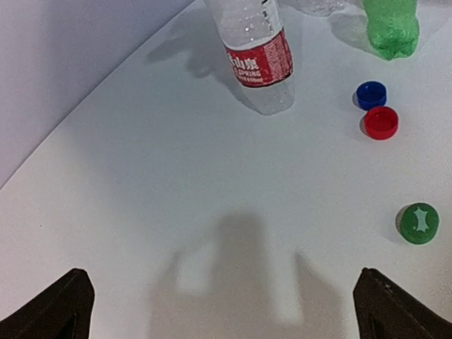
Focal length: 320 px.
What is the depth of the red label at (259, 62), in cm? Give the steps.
True size: about 5.7 cm
Opposite edges: (233, 70), (290, 53)
Size in the image = sqrt((290 - 233)^2 + (70 - 53)^2) = 59 px
Depth = focal length * true size / size in the image = 320 * 5.7 / 59 = 30.9 cm
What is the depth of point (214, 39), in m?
0.494
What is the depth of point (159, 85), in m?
0.474
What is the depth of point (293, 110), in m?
0.328
